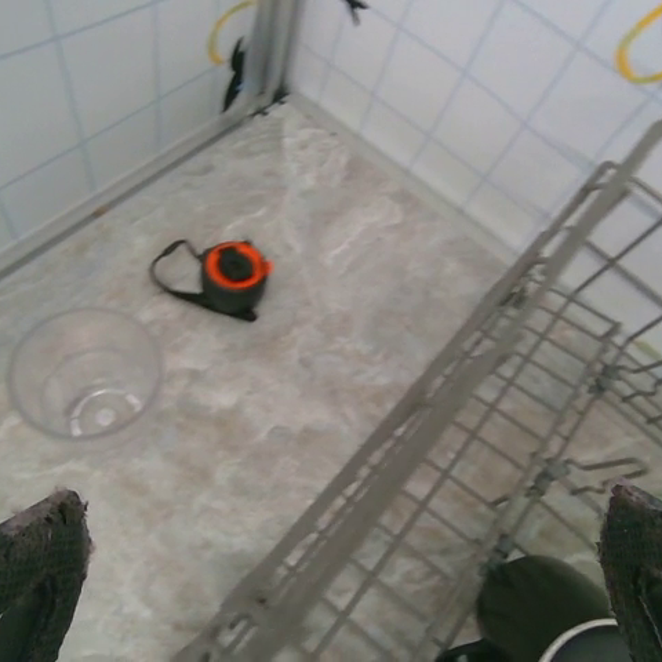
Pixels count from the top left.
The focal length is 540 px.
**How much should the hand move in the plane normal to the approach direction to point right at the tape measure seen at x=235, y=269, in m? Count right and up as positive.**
[-0.084, -0.078]

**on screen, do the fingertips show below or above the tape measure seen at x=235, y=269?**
below

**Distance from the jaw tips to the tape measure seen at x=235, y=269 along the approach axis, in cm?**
33.1

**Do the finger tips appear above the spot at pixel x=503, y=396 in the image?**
no

